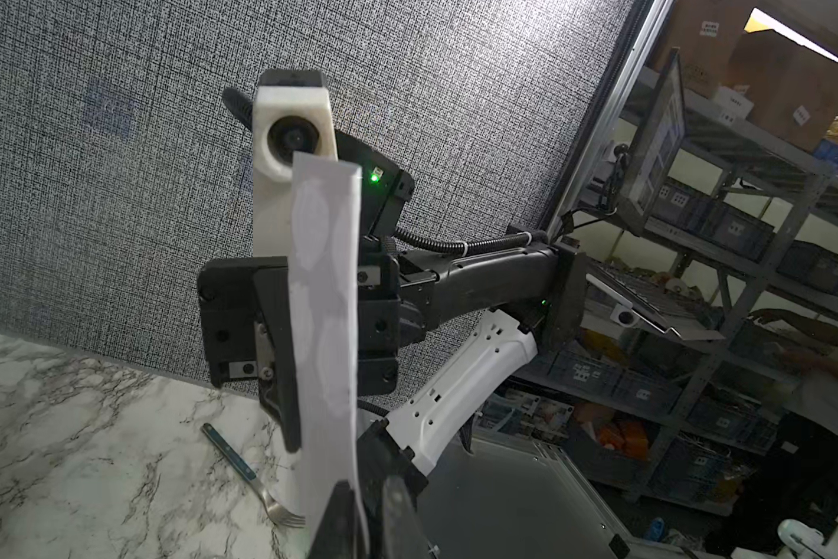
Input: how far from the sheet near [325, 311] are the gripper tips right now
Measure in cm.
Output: ~4.7 centimeters
